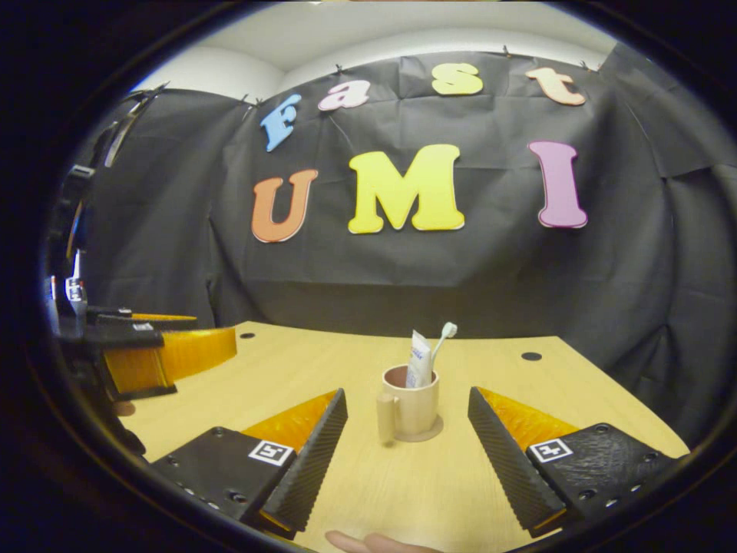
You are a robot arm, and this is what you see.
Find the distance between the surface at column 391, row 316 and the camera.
Somewhere near 70.8 cm.

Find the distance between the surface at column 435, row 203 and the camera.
Somewhere near 65.9 cm.

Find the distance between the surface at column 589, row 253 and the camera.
Somewhere near 46.0 cm.

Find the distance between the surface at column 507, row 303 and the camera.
Somewhere near 59.1 cm.

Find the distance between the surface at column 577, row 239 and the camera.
Somewhere near 47.4 cm.

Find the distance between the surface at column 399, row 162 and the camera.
Somewhere near 71.1 cm.

